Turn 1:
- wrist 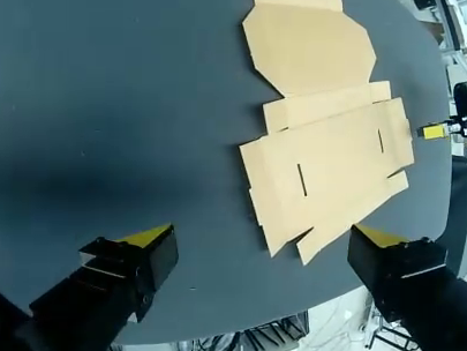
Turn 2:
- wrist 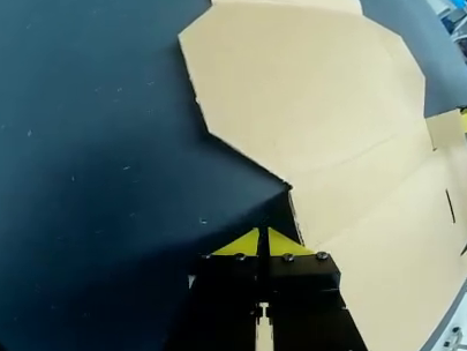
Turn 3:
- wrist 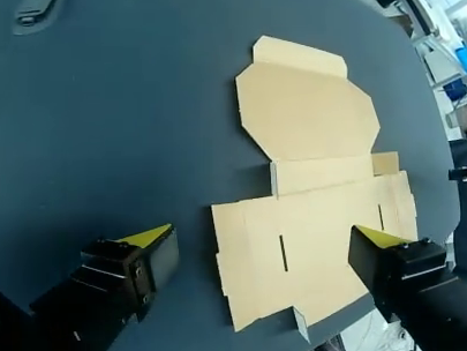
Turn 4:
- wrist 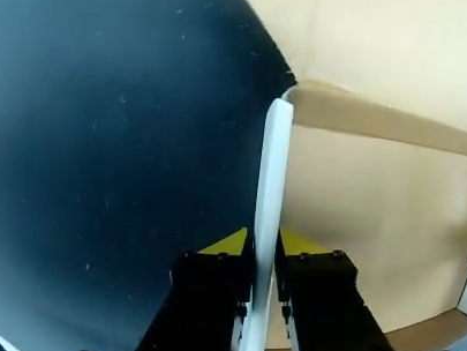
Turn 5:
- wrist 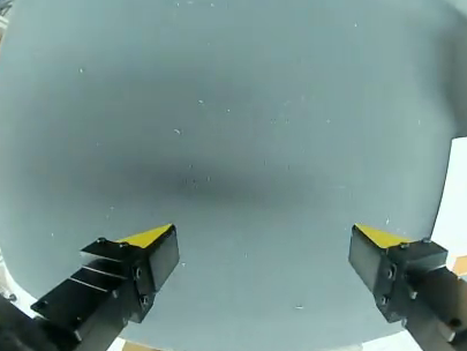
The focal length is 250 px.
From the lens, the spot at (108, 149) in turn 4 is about 11.4 cm away.
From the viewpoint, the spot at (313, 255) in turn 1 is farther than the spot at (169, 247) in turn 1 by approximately 21.8 cm.
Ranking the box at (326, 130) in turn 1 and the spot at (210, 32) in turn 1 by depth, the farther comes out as the box at (326, 130) in turn 1.
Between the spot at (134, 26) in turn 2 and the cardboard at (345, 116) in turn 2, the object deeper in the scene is the cardboard at (345, 116) in turn 2.
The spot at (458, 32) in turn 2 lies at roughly 192.6 cm from the camera.
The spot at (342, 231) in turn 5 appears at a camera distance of 19.0 cm.
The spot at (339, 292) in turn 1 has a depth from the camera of 35.6 cm.
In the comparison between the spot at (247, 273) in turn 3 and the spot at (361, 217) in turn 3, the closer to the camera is the spot at (247, 273) in turn 3.
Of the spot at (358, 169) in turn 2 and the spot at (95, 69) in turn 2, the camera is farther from the spot at (358, 169) in turn 2.
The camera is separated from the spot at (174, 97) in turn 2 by 12.7 cm.
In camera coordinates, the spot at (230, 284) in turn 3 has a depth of 22.7 cm.
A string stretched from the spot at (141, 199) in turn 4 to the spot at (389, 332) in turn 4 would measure 18.6 cm.
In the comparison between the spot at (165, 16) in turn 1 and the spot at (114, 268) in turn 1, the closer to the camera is the spot at (114, 268) in turn 1.
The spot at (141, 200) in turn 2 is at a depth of 11.3 cm.
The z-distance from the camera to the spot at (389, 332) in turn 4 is 12.3 cm.
